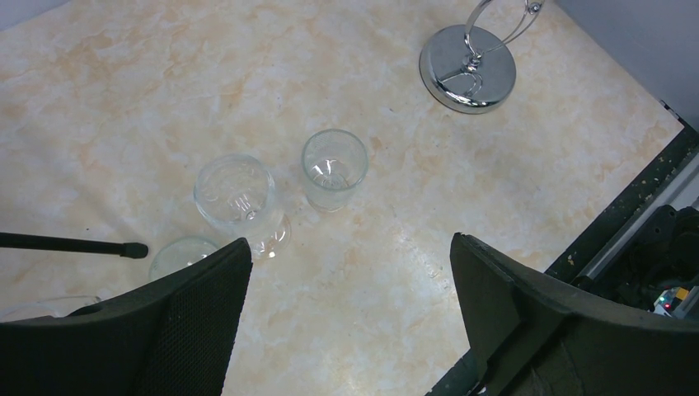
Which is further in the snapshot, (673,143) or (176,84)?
(673,143)

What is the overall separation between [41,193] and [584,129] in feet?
2.44

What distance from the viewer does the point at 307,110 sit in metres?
0.49

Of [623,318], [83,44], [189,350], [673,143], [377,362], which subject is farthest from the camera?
[673,143]

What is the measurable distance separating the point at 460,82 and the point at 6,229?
0.60m

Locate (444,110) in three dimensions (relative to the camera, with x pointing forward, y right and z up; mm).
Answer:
(520, 131, 128)

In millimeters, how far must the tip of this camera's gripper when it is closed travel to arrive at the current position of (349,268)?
298

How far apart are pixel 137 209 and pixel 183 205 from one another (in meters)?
0.05

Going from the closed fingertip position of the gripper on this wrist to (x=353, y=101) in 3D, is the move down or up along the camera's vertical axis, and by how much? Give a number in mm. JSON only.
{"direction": "up", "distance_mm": 156}

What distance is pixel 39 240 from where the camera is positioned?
32.4cm

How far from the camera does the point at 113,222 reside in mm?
420

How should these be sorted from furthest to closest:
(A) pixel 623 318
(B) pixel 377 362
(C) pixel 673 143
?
(C) pixel 673 143 → (B) pixel 377 362 → (A) pixel 623 318

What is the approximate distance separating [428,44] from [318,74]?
172 millimetres

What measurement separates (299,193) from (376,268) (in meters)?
0.14

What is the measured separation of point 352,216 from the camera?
458 millimetres

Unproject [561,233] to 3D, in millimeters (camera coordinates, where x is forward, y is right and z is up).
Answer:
(489, 285, -48)

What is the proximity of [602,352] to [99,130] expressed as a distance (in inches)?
21.55

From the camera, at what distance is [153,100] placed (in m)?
0.47

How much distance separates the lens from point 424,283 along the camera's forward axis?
0.45m

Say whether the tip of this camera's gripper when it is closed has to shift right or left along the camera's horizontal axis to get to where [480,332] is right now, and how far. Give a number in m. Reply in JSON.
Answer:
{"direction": "right", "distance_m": 0.041}

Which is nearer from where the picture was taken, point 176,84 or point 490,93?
point 176,84

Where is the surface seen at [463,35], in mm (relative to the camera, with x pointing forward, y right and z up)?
(542, 166, 248)

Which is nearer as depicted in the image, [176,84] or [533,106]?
[176,84]

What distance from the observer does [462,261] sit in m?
0.13

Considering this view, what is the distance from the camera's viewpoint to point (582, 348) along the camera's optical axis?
0.07 m

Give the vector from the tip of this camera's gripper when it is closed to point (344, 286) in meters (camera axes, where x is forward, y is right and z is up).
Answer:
(0.284, -0.014, -0.088)

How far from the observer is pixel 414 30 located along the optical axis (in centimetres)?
55.5
